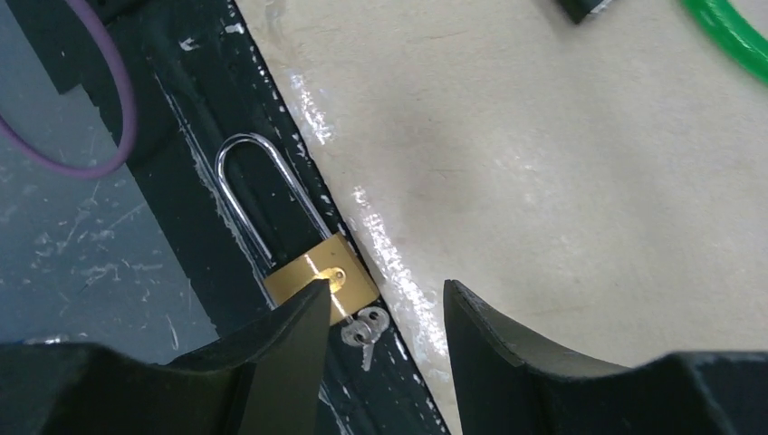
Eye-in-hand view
gripper to the long steel shackle at x=291, y=180: go left or go right?
Answer: left
Depth to the long steel shackle at x=291, y=180, please. (in millimeters) Number only.
Answer: 234
